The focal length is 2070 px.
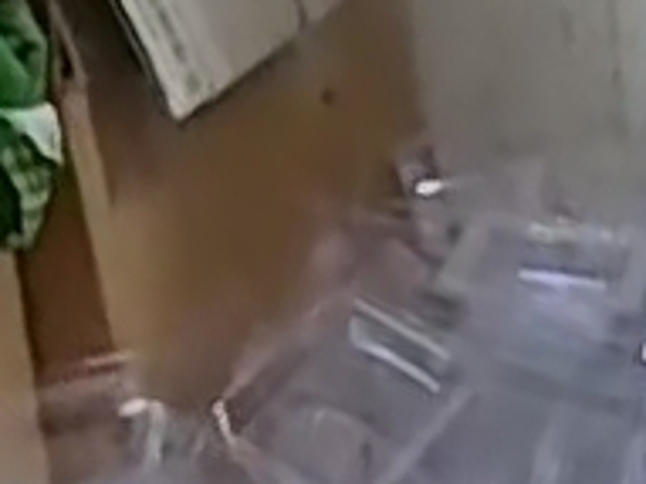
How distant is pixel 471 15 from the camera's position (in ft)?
3.643

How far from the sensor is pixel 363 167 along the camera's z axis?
1011 millimetres

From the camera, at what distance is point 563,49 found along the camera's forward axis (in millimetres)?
1096

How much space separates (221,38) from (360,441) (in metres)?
0.203

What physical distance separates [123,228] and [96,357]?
0.053 metres

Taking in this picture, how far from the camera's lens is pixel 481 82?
1113 millimetres

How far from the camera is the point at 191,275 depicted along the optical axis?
87.4 cm

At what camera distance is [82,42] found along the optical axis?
0.824 metres

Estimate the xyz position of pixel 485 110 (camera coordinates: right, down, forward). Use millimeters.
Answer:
(87, -70, 1108)

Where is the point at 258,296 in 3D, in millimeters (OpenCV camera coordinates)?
(-28, 24, 908)

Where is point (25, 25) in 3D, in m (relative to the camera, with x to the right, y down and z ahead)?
(-0.112, -0.081, 0.788)

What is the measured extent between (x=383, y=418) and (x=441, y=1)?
1.328 ft

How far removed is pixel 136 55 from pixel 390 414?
0.189 m

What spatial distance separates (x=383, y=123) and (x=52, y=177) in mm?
318

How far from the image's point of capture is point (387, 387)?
771 mm

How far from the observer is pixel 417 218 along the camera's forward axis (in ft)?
3.138

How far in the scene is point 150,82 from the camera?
0.837 metres
